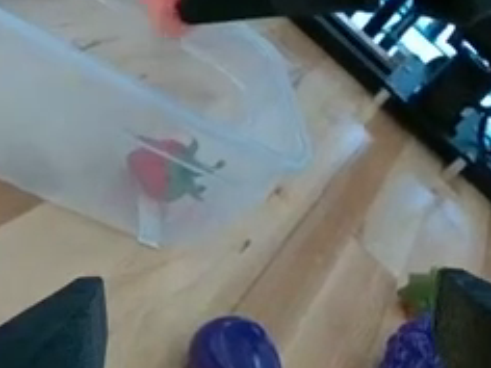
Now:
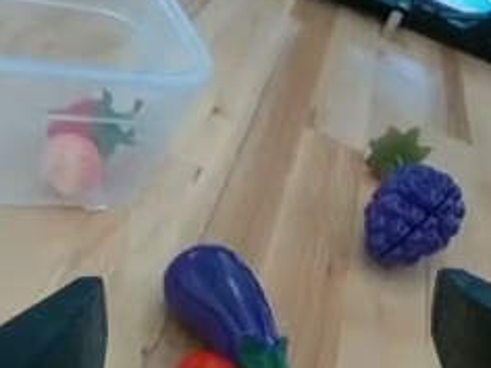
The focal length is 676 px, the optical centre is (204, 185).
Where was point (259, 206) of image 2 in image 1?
[292, 297]
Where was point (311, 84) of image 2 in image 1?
[367, 198]
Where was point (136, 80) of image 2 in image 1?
[243, 145]
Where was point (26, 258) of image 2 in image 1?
[74, 267]
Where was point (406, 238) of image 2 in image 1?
out of view
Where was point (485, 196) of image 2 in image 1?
out of view
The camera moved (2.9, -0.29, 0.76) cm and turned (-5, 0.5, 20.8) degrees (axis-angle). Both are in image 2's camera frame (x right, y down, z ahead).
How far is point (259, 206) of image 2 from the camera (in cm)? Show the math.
In image 1: (292, 297)
Lens distortion: small
Corrected for the turn = (292, 297) rotated by (5, -0.5, -20.8) degrees = (309, 201)
Parallax in x = 309 - 259 = 50 px
Pixels from centre = 309 - 204 = 105 px
Depth = (focal length * move right - pixels from centre * move ahead) / parallax = (676 * 2.9 - 105 * 0.76) / 50 = (1960.4 - 79.8) / 50 = 1880.6 / 50 = 37.6 cm
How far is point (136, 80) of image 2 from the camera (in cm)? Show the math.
In image 1: (243, 145)
Lens distortion: small
Corrected for the turn = (243, 145) rotated by (5, -0.5, -20.8) degrees = (210, 76)
Parallax in x = 210 - 136 = 74 px
Pixels from centre = 210 - 204 = 6 px
Depth = (focal length * move right - pixels from centre * move ahead) / parallax = (676 * 2.9 - 6 * 0.76) / 74 = (1960.4 - 4.56) / 74 = 1955.84 / 74 = 26.4 cm
